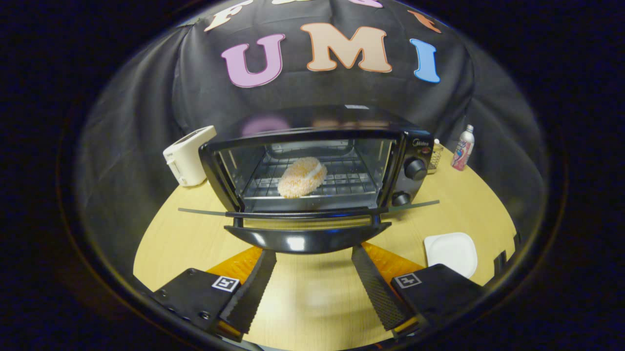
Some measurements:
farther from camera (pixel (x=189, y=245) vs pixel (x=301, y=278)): Pixel (x=189, y=245)
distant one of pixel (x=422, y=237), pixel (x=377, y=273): Pixel (x=422, y=237)
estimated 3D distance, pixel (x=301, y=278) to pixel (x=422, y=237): 9.4 inches
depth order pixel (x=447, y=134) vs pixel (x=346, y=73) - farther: Pixel (x=447, y=134)
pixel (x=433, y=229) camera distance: 10.0 inches
